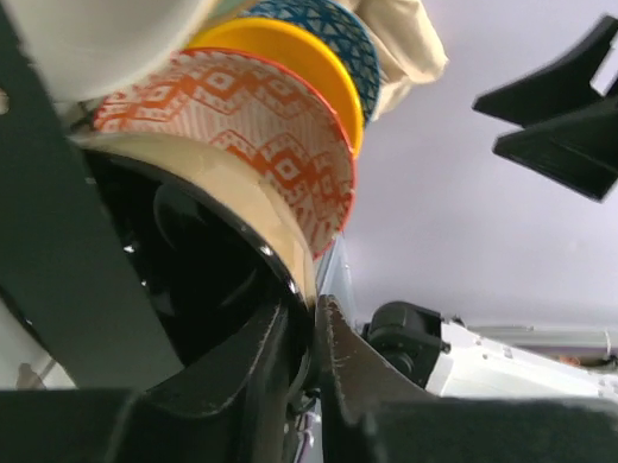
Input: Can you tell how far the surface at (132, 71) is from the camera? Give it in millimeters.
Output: 102 millimeters
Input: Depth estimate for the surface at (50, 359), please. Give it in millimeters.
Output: 196 millimeters
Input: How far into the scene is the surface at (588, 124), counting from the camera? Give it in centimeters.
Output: 29 centimeters
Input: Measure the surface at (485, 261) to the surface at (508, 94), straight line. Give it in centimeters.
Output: 40 centimeters
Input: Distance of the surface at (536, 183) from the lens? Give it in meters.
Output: 0.64 meters
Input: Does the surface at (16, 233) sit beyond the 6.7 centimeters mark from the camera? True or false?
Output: True
